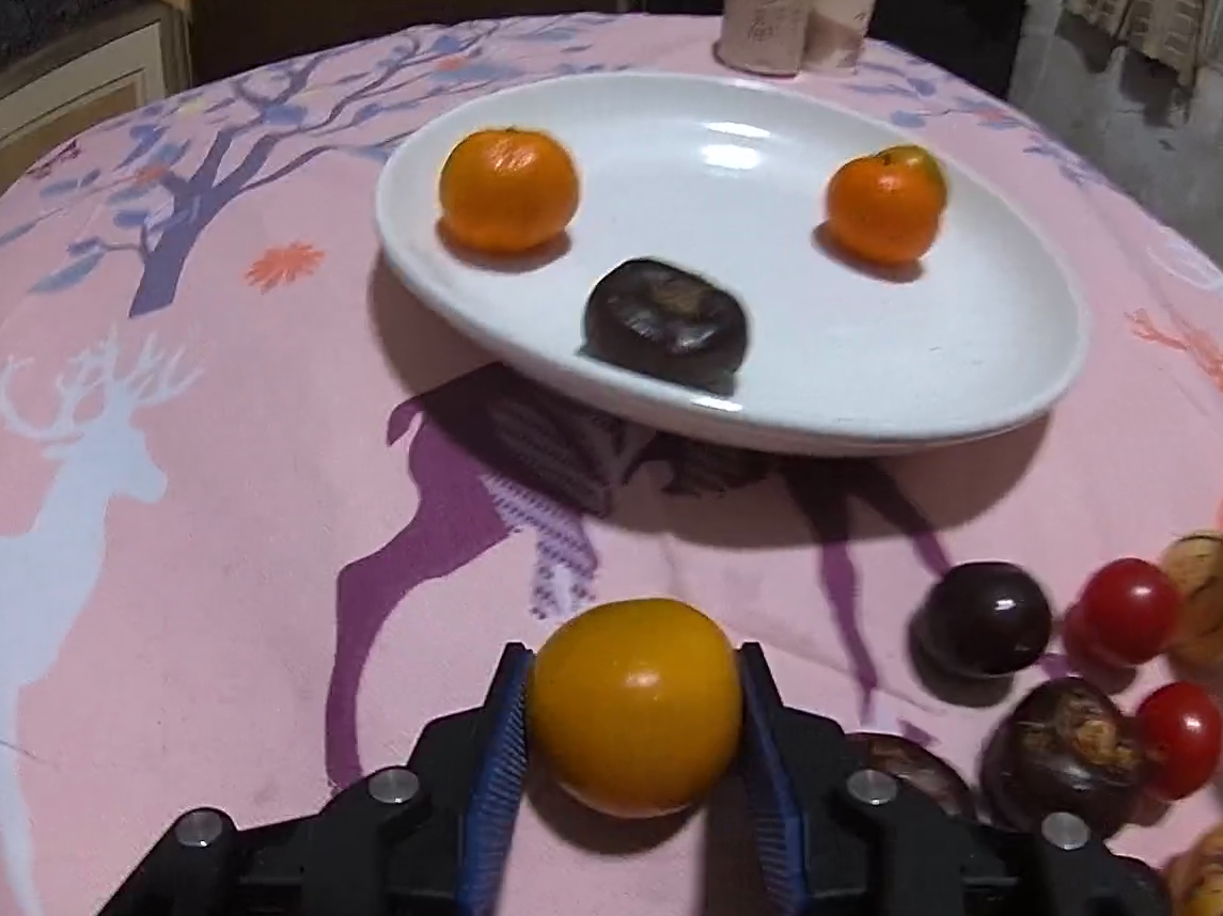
Measured across, the orange fruit comes to 3.6 cm.
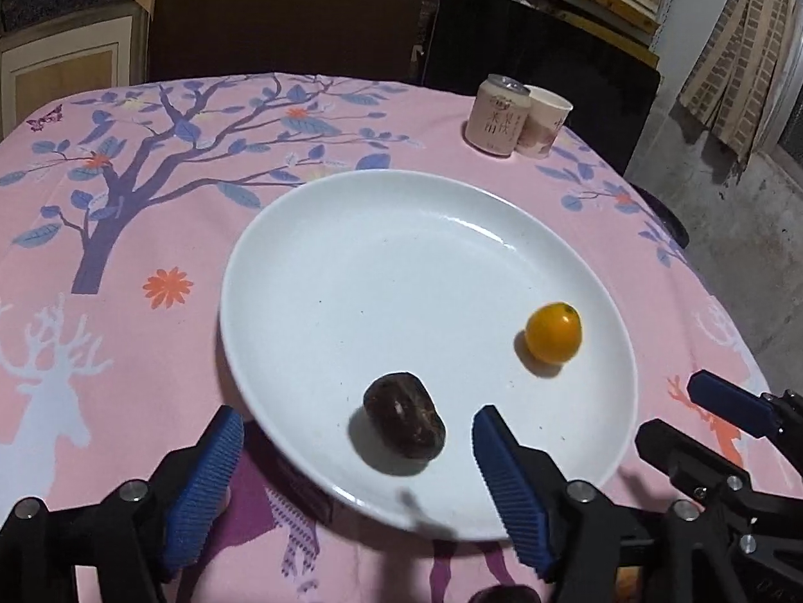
Measured across, the dark fruit comes to 2.8 cm.
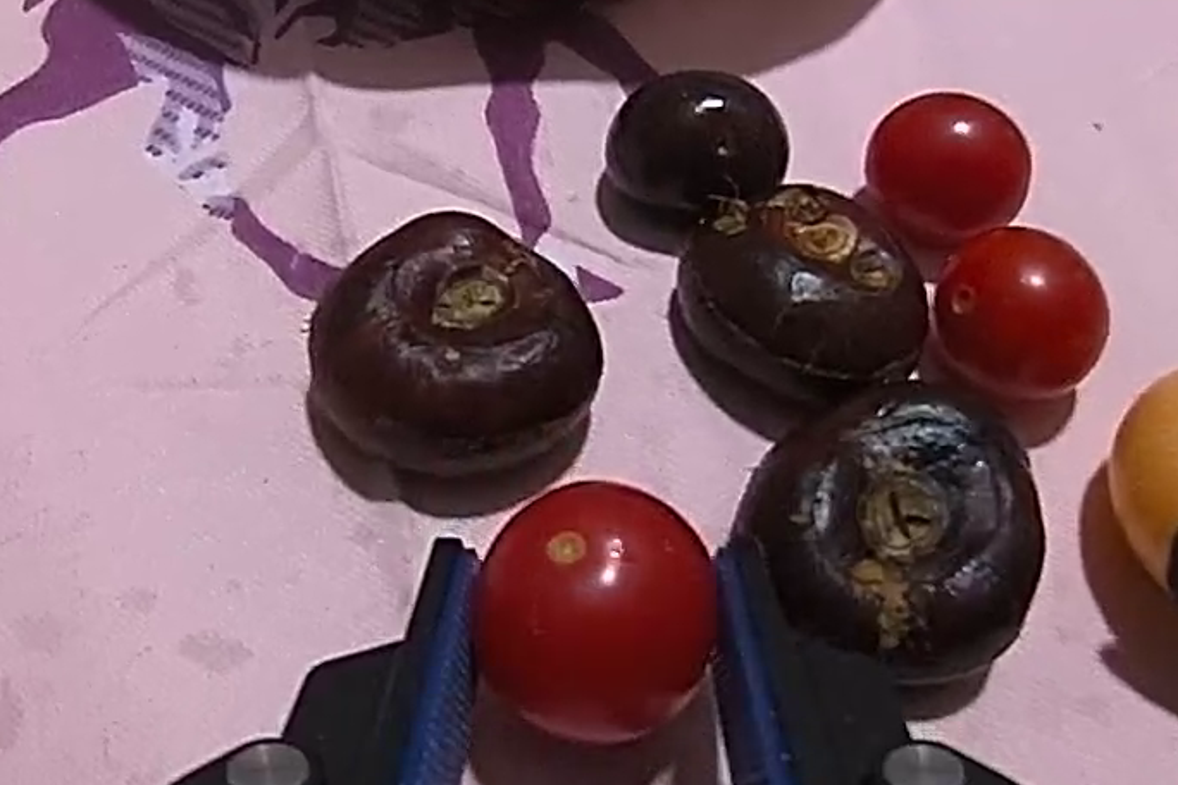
Measured across, the red tomato comes to 2.6 cm.
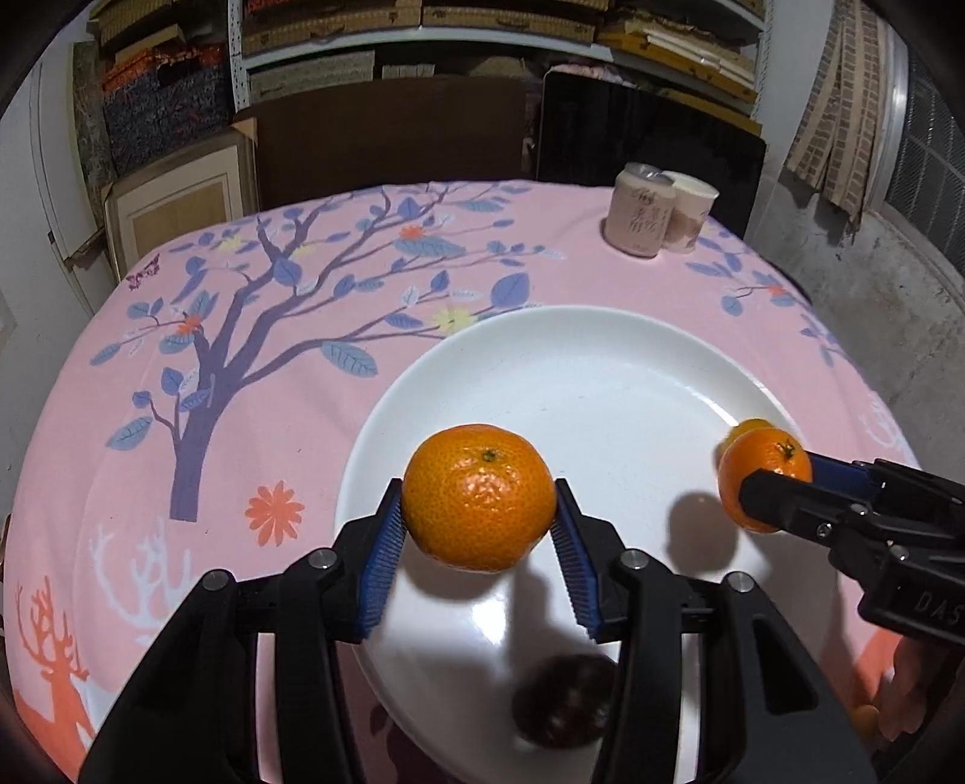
Measured across, the mandarin comes to 4.5 cm.
